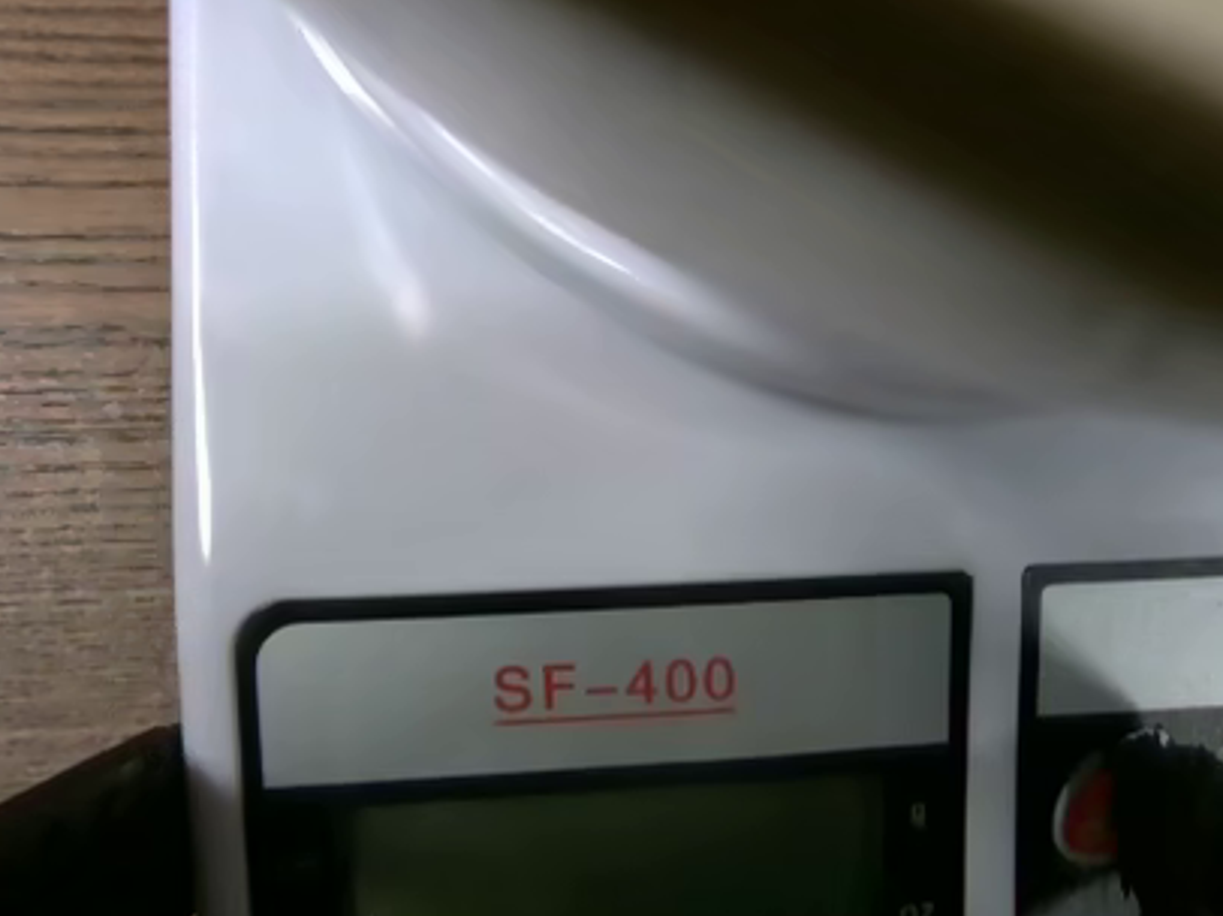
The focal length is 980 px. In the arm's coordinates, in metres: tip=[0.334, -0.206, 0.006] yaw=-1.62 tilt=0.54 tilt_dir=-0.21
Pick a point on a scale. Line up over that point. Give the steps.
Scale: pixel (661, 561)
Where the gripper would land: (676, 791)
Error right in the image ≈ -0.002 m
Error up in the image ≈ 0.023 m
Image right, in the arm's axes = (cos(yaw), sin(yaw)) = (cos(-1.62), sin(-1.62)) = (-0.049, -0.999)
Image up, in the arm's axes = (-sin(yaw), cos(yaw)) = (0.999, -0.049)
Move = error right · image right + error up · image up = -0.002 · (-0.049, -0.999) + 0.023 · (0.999, -0.049) = (0.023, 0.001) m
New position = tip + move = (0.334, -0.206) + (0.023, 0.001) = (0.357, -0.205) m
Distance to move = √(0.023² + 0.001²) = 0.023 m
Lined up before the move (within 0.02 m)? 0.023 ≥ 0.02, so no
